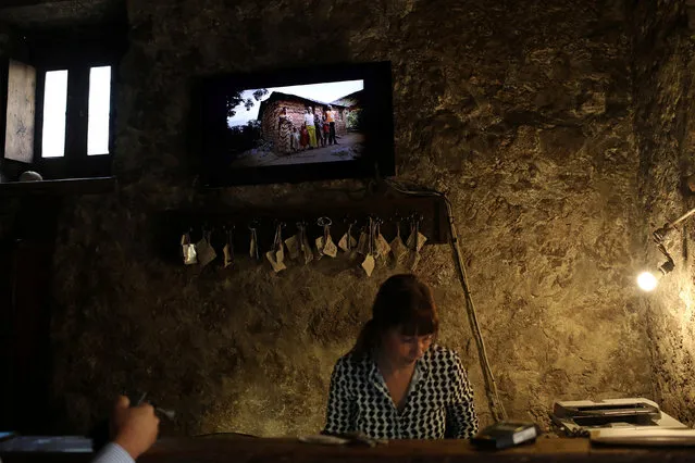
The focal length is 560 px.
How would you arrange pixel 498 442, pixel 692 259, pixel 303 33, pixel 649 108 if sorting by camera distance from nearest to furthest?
1. pixel 498 442
2. pixel 692 259
3. pixel 649 108
4. pixel 303 33

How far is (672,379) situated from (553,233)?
813mm

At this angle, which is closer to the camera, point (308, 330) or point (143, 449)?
point (143, 449)

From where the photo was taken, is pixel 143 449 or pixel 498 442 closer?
pixel 143 449

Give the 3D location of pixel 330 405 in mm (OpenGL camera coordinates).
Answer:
(-62, -623, -2012)

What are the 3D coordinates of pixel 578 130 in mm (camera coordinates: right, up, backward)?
(1138, 497, -2783)

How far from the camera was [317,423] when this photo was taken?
2.80 metres

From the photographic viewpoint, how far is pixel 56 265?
10.2ft

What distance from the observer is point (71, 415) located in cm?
298

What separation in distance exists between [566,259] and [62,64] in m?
3.19

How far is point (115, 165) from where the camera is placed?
3105mm

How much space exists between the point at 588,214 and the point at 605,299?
41 centimetres

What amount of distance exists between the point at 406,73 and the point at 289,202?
35.5 inches

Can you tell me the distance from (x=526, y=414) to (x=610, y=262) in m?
0.83

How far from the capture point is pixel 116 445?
1213 millimetres

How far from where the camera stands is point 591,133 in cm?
277

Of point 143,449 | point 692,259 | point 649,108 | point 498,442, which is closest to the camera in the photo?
point 143,449

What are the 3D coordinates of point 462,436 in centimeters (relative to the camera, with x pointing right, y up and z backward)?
(41, -72, -198)

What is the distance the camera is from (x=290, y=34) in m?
3.04

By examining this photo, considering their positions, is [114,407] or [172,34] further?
[172,34]

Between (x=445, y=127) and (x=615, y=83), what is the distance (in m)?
0.85

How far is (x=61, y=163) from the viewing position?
3465 mm

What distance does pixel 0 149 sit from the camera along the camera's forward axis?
3355 mm
